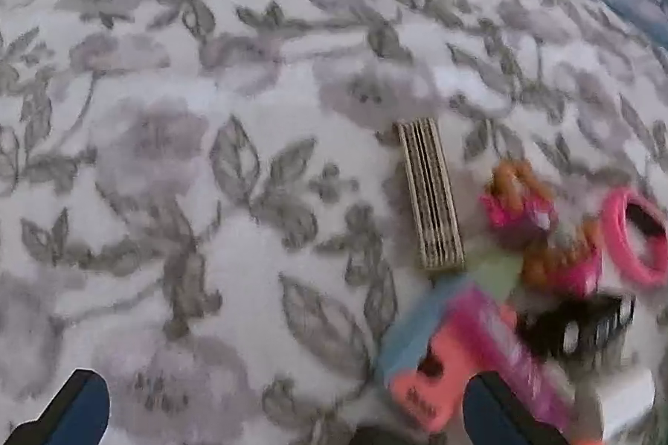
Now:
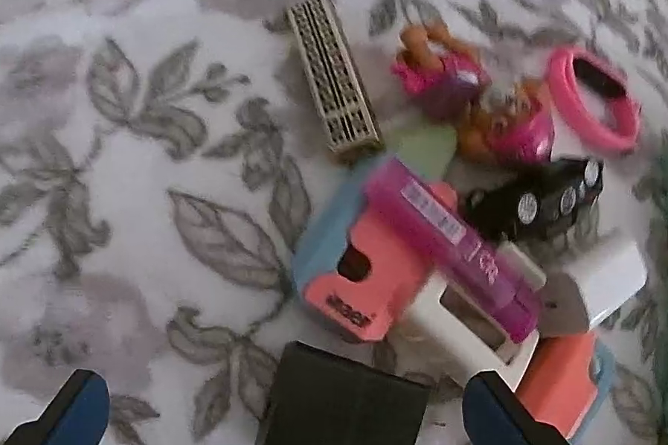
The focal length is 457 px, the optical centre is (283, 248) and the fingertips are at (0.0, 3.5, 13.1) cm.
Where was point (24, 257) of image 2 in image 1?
[135, 309]
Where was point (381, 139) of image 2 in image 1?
[465, 263]
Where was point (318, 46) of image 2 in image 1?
[423, 166]
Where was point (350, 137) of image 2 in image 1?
[441, 256]
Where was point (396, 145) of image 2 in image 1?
[475, 269]
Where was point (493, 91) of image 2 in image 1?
[559, 232]
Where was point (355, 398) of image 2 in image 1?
out of view
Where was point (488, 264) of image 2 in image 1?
[534, 378]
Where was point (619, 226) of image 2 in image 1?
[639, 353]
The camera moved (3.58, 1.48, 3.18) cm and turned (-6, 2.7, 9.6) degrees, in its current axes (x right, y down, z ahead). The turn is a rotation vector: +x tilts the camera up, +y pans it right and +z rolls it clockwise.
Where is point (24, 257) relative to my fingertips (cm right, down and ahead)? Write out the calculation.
Match in image 1: (135, 309)
Lens distortion: too large to triangulate
Depth ≈ 17.3 cm
Right of the camera ≈ -11.1 cm
Down from the camera ≈ 0.4 cm
From the fingertips = (right, down, depth) - fingertips = (-11.1, 0.4, 17.3) - (0.0, 3.5, 13.1) = (-11.1, -3.1, 4.2) cm
Between the fingers? no
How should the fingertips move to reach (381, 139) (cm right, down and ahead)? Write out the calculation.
Match in image 1: (465, 263)
Lens distortion: too large to triangulate
Depth ≈ 17.8 cm
Right of the camera ≈ 4.0 cm
Down from the camera ≈ -4.4 cm
From the fingertips = (right, down, depth) - fingertips = (4.0, -4.4, 17.8) - (0.0, 3.5, 13.1) = (4.0, -7.9, 4.7) cm
Between the fingers? no
